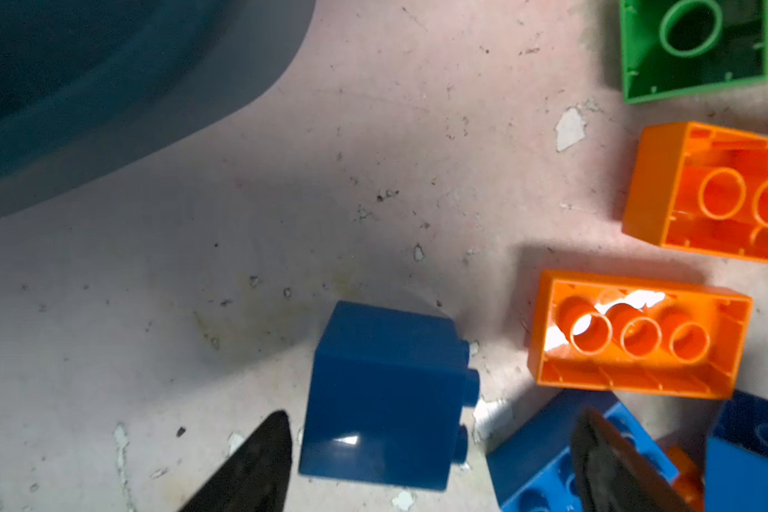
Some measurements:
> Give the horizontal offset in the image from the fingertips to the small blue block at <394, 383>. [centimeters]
left: 0.8 cm
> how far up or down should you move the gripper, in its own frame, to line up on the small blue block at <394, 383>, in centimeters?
up: 0.9 cm
